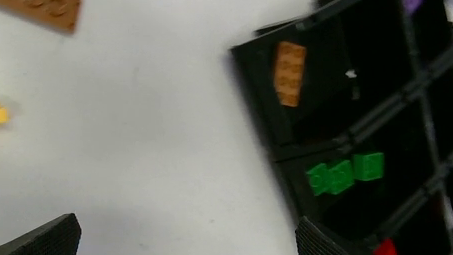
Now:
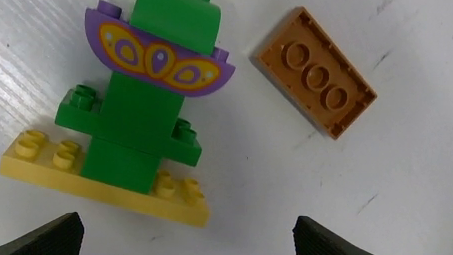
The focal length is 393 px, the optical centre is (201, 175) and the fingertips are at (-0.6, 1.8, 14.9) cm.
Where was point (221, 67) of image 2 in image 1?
out of view
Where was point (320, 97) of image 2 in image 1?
[46, 10]
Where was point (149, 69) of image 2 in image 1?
out of view
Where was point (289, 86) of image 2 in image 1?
[20, 10]
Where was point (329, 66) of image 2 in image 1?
out of view
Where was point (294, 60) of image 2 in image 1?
out of view
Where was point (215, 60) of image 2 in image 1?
out of view
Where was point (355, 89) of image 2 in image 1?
out of view
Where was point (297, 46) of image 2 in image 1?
out of view
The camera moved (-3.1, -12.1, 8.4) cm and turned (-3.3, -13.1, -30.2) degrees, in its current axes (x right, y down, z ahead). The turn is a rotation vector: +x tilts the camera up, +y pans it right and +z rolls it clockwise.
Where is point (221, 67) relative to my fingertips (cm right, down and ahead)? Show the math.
Same point in image 1: out of view, so can't triangulate
Estimated depth ≈ 16.3 cm
Right of the camera = (x − centre x) × depth / focal length = (221 − 201) × 16.3 / 393 = 0.8 cm
Down from the camera = (y − centre y) × depth / focal length = (67 − 175) × 16.3 / 393 = -4.5 cm
From the fingertips = (right, down, depth) − fingertips = (0.8, -4.5, 16.3) − (-0.6, 1.8, 14.9) = (1.4, -6.3, 1.4) cm
Between the fingers? no
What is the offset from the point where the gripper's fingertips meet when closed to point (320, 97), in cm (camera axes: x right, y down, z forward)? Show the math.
Same point in image 1: (46, 10)
Lens distortion: small
With the camera's turn undone = (46, 10) rotated by (3.3, 13.1, 30.2) degrees = (243, -43)
Disparity in y = -43 − 97 = -140 px
Pixels from centre = -43 − 175 = -218 px
Depth = (focal length × move down − pixels from centre × move ahead) / disparity = (393 × (-12.1) − (-218) × 8.4) / (-140) = (-4755.3 − (-1831.2)) / (-140) = -2924.1 / (-140) = 20.9 cm
Right of the camera = (x − centre x) × depth / focal length = (320 − 201) × 20.9 / 393 = 6.3 cm
Down from the camera = (y − centre y) × depth / focal length = (97 − 175) × 20.9 / 393 = -4.1 cm
From the fingertips = (right, down, depth) − fingertips = (6.3, -4.1, 20.9) − (-0.6, 1.8, 14.9) = (6.9, -5.9, 6.0) cm
Between the fingers? no
